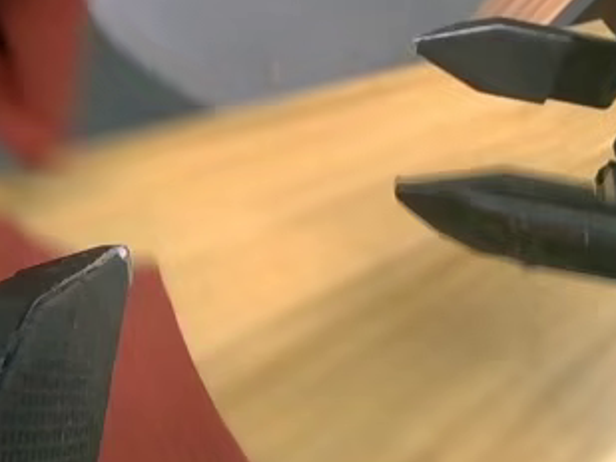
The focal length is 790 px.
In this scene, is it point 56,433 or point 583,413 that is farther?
point 583,413

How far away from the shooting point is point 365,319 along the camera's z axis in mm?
335

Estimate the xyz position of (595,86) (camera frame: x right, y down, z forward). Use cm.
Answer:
(9.7, -4.9, 25.9)

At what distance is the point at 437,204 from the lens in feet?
0.683

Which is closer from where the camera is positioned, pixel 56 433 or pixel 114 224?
pixel 56 433

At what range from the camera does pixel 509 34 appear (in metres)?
0.249

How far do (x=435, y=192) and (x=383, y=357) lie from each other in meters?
0.136

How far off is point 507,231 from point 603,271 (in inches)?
1.10

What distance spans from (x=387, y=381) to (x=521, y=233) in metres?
0.136

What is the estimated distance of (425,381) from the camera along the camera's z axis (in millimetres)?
330

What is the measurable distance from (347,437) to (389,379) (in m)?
0.034

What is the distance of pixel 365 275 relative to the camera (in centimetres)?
34.9

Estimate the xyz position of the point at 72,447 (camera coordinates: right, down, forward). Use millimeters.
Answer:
(-25, 22, 83)

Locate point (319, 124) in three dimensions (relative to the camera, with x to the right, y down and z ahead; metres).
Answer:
(0.005, -0.054, 0.391)

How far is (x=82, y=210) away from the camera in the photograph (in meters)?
0.309

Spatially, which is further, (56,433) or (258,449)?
(258,449)

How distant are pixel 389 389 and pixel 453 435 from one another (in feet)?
0.107

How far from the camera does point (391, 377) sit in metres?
0.325

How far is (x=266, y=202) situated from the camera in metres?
0.349

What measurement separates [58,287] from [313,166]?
29.3 centimetres

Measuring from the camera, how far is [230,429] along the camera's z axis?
0.283 meters
